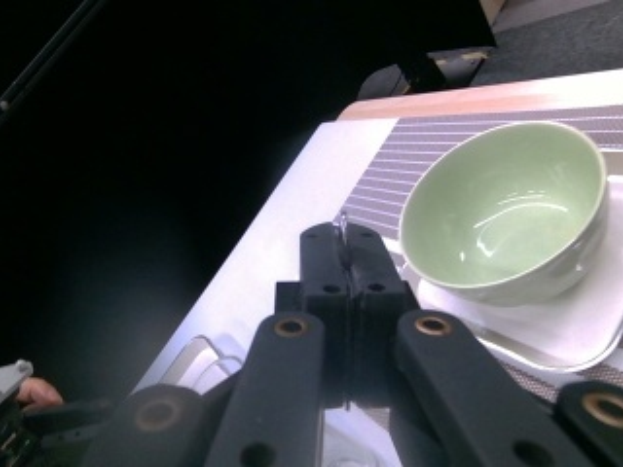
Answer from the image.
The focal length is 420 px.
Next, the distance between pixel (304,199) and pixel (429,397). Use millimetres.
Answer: 487 mm.
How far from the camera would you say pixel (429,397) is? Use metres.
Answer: 0.060 m.
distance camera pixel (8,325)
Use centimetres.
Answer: 104.0 cm.
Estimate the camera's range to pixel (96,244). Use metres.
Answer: 1.144 m.
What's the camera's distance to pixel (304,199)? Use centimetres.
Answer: 54.2 cm.
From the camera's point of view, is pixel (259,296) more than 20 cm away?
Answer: Yep.
